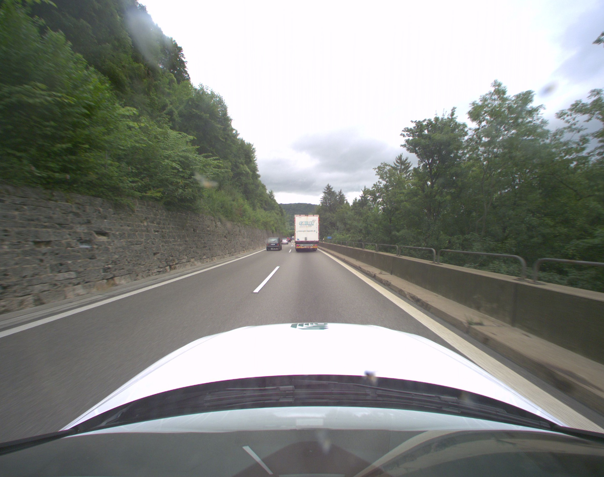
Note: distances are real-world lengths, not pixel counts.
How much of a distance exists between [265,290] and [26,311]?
16.5ft

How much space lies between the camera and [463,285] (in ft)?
15.4

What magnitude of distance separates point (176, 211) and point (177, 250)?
2.25 metres

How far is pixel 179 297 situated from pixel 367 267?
733cm

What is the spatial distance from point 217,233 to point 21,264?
39.6 ft

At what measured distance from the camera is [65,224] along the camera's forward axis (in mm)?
6151

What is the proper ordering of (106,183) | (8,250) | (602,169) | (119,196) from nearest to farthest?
(8,250)
(106,183)
(119,196)
(602,169)

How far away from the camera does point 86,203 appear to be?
22.8 ft

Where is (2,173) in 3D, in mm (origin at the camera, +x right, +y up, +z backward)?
(-6840, 1425, -5096)

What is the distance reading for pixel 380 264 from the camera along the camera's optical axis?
981cm

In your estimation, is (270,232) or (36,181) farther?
(270,232)

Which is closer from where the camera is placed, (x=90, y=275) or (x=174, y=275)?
(x=90, y=275)

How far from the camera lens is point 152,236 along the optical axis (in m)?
9.55

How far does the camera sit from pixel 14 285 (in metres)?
4.81

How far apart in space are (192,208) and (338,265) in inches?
367

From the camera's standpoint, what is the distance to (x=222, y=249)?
17.2 metres

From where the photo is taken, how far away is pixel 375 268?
10019 mm

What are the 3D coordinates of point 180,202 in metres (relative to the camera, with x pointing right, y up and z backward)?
(-7.18, 1.94, -12.91)

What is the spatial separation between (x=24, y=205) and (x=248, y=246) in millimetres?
20155

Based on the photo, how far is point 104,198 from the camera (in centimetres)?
765

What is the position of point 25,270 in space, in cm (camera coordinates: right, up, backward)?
(-623, -72, -501)

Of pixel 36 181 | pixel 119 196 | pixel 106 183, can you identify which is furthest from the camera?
pixel 119 196

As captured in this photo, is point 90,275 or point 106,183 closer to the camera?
point 90,275
